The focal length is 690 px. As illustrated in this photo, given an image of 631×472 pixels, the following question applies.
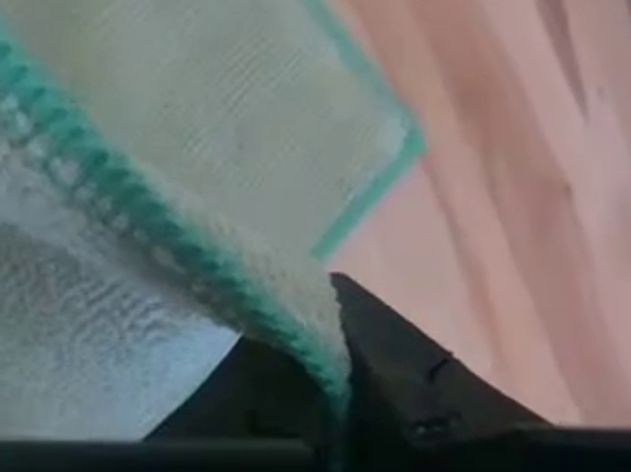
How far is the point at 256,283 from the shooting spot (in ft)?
0.325

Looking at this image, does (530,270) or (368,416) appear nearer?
(368,416)

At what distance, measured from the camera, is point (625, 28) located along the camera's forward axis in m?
0.235

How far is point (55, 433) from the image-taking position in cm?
13.9

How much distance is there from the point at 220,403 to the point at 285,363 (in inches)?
0.46

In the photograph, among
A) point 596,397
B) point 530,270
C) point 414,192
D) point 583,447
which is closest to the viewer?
point 583,447

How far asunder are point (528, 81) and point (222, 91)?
0.103 metres

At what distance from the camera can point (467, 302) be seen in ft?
0.673

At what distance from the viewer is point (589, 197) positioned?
0.231 m

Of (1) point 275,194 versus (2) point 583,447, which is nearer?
(2) point 583,447

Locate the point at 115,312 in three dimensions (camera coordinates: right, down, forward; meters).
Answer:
(-0.043, 0.016, 0.143)

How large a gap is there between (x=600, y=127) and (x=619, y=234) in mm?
37

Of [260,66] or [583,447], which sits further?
[260,66]

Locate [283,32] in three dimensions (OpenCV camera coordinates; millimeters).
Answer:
(-8, -50, 165)

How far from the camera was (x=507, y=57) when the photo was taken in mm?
206

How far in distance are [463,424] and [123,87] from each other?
109 mm

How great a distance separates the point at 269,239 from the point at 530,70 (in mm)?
103

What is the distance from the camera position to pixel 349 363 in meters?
0.079

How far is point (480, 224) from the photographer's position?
20.6cm

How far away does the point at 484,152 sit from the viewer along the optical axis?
20.4cm

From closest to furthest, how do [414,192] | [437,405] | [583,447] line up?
[583,447] < [437,405] < [414,192]

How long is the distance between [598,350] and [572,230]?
4.3 cm

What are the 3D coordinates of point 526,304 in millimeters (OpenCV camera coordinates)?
(63, 20, 219)
